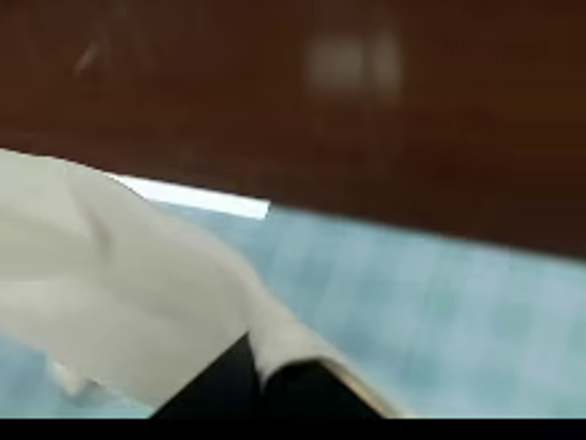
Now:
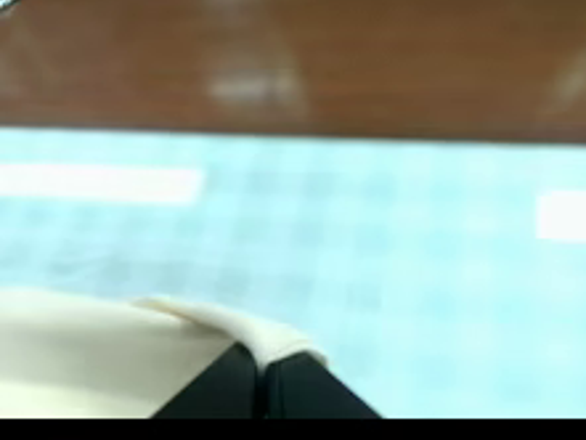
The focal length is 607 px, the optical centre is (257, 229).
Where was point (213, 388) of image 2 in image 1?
on the gripper
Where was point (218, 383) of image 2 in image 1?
on the gripper
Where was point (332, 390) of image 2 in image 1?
on the gripper
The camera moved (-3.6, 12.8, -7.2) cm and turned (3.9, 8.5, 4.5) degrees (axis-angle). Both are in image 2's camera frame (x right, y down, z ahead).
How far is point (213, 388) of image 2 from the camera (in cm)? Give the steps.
In image 1: it moves with the camera, so can't triangulate
Estimated depth ≈ 14.7 cm
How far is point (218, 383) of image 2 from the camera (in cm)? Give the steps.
In image 1: it moves with the camera, so can't triangulate
Estimated depth ≈ 15.0 cm
